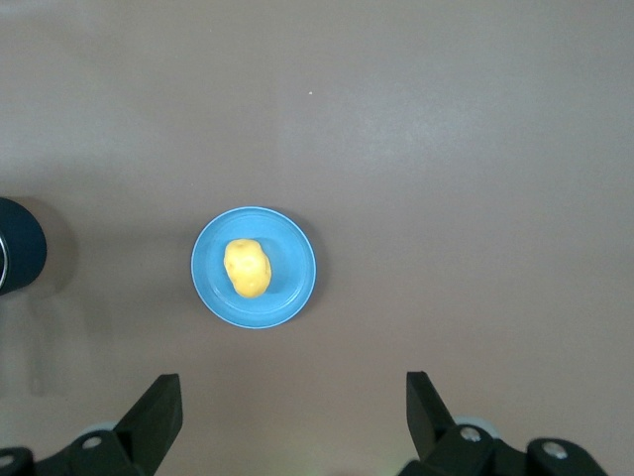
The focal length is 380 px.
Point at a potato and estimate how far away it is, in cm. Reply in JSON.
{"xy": [248, 268], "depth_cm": 56.3}
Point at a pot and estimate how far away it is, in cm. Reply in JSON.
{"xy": [20, 260], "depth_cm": 57.4}
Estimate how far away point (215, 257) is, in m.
0.614
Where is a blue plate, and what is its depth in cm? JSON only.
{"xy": [293, 293], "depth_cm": 61.8}
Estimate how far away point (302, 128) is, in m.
0.582
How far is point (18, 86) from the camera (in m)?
0.589
